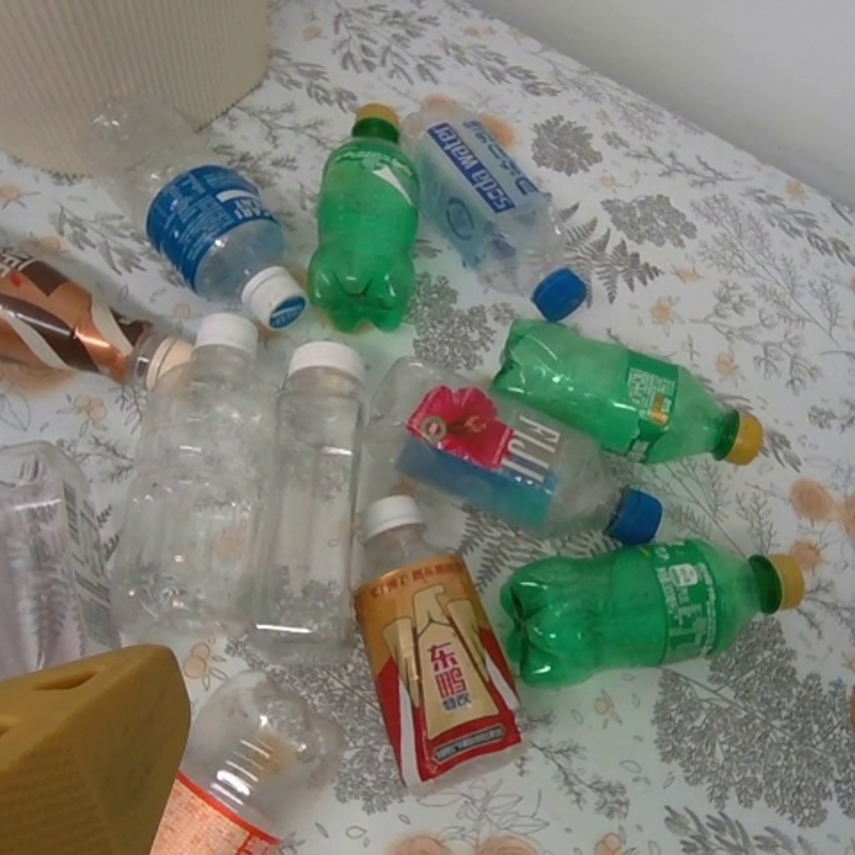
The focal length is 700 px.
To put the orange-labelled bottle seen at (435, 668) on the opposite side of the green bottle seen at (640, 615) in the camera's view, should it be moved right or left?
Right.
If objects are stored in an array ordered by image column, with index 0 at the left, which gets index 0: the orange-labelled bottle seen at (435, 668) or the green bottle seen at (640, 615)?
The orange-labelled bottle.
